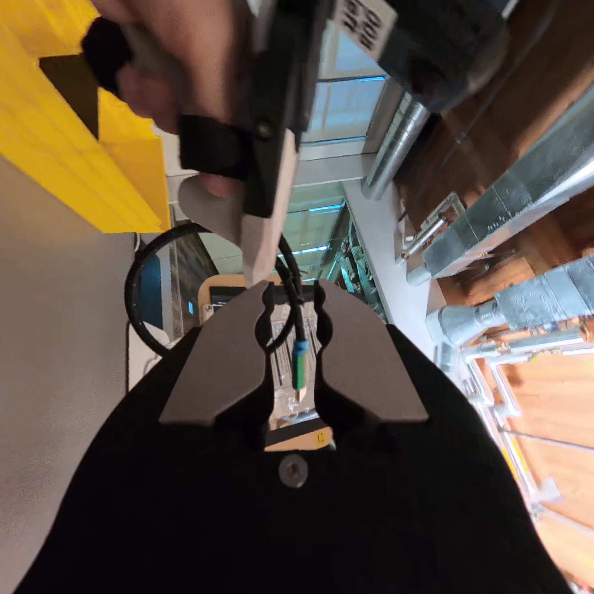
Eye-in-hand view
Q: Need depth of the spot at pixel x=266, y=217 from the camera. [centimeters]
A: 12
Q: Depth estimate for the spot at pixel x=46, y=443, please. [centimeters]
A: 25
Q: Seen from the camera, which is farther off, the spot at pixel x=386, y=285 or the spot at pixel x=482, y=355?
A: spot at pixel x=386, y=285
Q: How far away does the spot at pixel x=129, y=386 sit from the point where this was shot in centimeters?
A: 40
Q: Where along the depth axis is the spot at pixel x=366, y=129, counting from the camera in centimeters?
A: 336
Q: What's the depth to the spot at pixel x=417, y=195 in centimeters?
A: 294
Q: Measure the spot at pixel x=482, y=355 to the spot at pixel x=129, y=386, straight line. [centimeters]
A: 276
